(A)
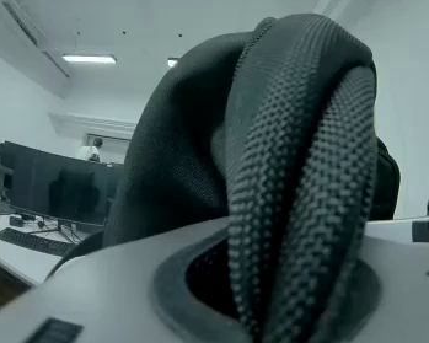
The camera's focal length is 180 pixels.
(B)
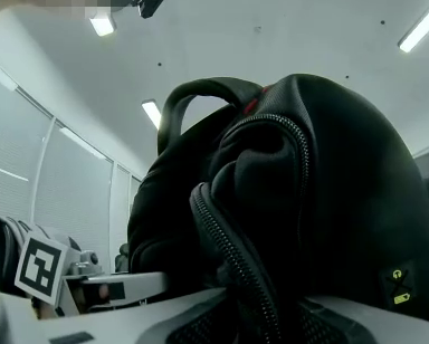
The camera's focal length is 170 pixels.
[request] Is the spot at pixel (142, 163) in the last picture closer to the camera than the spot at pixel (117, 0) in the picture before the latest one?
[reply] no
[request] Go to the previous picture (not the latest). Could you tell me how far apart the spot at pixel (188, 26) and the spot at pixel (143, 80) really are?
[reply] around 198 cm
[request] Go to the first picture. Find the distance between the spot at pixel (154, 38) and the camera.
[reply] around 266 cm
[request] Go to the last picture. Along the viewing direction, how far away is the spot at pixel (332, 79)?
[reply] around 220 cm
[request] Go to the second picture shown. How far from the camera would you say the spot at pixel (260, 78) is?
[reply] around 251 cm
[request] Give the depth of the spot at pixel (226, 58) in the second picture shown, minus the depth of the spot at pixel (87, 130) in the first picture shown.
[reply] -161 cm
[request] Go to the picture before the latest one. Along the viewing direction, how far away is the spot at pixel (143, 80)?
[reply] around 387 cm
